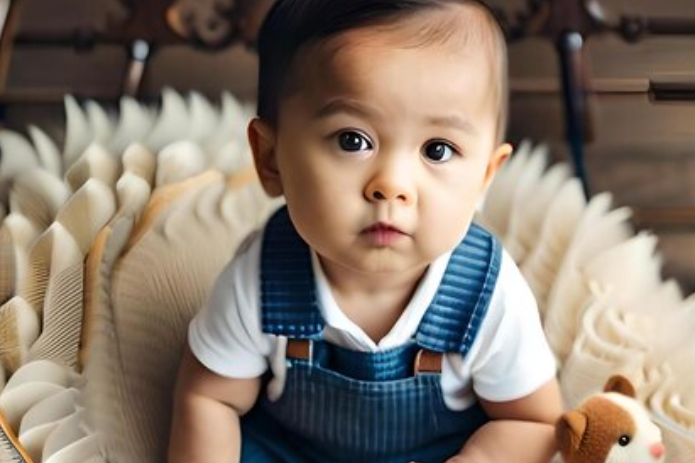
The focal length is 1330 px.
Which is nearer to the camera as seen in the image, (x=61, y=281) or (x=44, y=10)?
(x=61, y=281)

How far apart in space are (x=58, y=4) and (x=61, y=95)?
204mm

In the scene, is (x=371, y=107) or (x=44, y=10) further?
(x=44, y=10)

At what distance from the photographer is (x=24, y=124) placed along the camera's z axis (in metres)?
1.31

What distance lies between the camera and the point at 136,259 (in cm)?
92

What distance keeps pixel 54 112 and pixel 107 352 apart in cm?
55

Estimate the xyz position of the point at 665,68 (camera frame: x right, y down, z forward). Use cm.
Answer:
(31, -16, 129)

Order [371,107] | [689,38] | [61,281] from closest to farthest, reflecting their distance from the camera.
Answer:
[371,107], [61,281], [689,38]

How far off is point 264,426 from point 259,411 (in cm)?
1

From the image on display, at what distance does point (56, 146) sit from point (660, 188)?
2.02 ft

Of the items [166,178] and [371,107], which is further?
[166,178]

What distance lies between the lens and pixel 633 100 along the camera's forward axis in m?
1.36

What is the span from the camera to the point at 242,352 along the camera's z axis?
0.83 metres

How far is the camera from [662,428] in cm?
83

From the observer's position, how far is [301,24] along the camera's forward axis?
757 mm

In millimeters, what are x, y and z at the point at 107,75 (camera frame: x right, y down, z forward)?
(-246, -160, 1368)

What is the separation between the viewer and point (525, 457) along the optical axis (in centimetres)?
82

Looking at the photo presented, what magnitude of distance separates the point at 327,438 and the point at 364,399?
5 cm

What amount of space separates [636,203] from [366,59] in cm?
66

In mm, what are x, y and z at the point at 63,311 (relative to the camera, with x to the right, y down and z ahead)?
(-182, 52, 858)

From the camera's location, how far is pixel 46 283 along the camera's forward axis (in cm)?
86

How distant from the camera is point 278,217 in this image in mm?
859

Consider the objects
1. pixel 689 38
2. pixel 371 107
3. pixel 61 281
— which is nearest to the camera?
pixel 371 107
